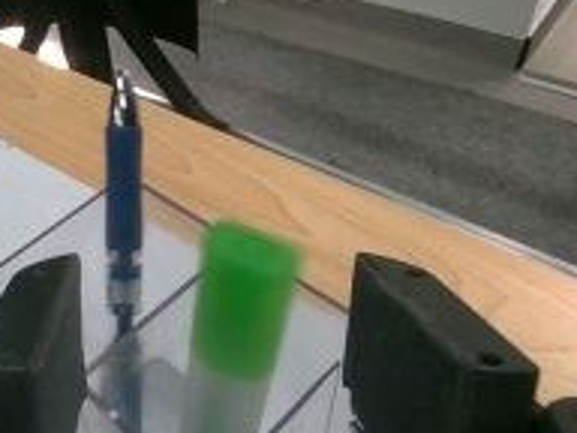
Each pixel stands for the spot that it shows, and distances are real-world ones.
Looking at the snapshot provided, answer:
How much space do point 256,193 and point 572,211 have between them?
3.423 feet

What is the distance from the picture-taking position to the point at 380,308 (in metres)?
0.10

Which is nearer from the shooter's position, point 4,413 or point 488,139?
point 4,413

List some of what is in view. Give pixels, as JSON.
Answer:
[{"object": "marker", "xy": [235, 347]}]

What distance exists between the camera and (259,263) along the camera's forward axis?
173 millimetres

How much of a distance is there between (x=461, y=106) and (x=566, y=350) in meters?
1.25

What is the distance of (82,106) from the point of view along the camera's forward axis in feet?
1.44

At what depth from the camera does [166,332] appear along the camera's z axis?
0.18m

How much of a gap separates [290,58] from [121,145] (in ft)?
4.88

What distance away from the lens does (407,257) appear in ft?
1.15

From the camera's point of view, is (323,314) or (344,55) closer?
(323,314)

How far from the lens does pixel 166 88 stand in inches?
55.96

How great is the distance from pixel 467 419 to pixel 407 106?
1.47 meters

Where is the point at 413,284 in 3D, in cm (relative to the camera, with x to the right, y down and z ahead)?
(1.7, 1.0, 9.6)

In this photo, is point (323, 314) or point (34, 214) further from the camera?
point (34, 214)

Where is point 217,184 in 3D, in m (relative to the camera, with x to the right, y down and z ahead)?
(-0.042, -0.018, 0.385)

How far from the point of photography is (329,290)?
0.33 metres

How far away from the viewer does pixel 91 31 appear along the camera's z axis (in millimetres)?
1430
